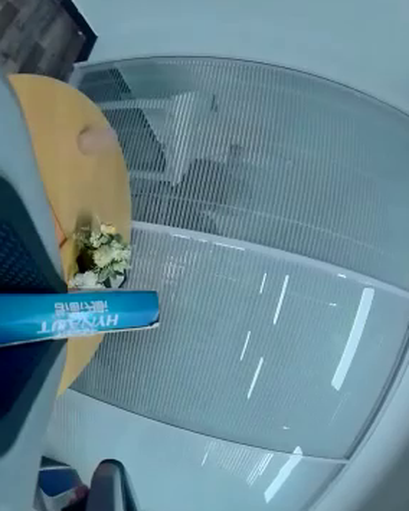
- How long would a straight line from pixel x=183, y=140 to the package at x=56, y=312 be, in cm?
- 125.8 cm
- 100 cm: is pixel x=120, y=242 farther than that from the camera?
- no
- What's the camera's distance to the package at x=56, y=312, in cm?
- 8.0 cm
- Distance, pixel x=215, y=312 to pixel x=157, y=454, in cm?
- 103.9 cm
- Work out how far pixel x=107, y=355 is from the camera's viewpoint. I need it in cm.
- 108.5 cm
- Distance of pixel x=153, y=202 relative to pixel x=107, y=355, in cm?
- 90.1 cm
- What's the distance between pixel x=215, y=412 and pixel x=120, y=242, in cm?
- 104.4 cm
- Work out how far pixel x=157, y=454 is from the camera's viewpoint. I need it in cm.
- 99.6 cm
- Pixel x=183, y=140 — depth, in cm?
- 116.2 cm
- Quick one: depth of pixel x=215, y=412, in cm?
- 101.1 cm
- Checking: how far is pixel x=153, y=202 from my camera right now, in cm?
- 114.1 cm
